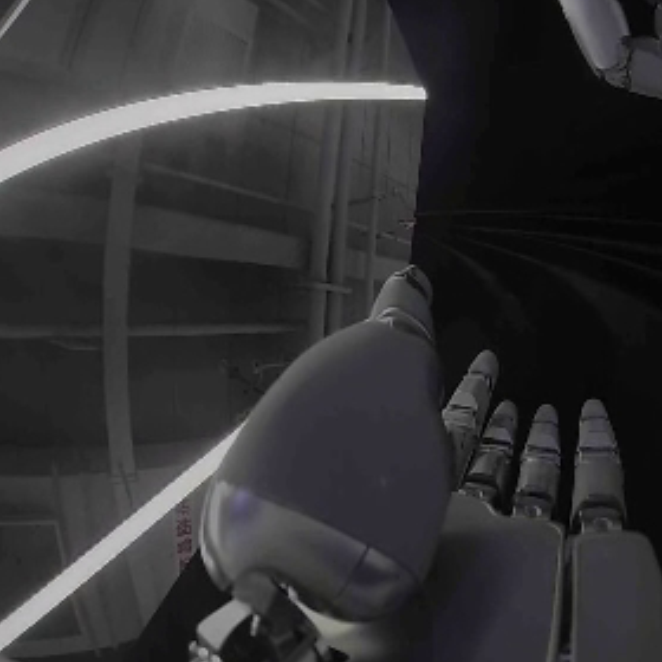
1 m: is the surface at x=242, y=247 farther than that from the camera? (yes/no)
yes
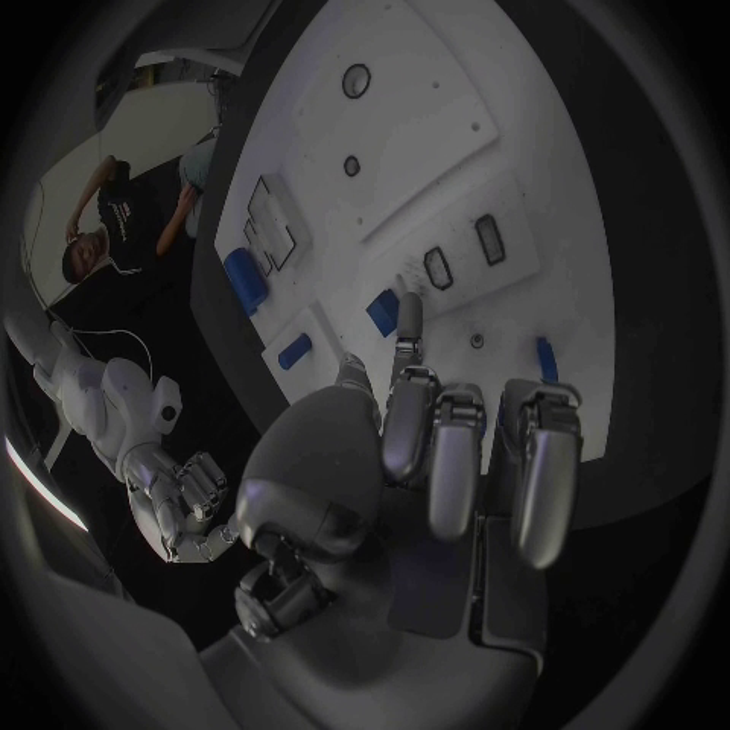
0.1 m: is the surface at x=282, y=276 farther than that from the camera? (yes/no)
yes
